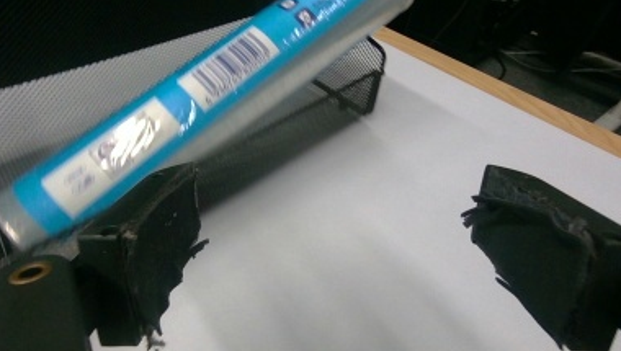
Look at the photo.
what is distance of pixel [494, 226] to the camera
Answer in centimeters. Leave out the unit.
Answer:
8.9
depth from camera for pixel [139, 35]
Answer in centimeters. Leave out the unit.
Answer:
41.2
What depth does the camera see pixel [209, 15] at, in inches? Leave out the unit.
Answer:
17.5
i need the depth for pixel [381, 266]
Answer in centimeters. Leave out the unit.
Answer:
24.4
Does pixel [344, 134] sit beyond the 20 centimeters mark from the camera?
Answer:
yes
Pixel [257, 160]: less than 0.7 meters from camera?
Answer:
yes
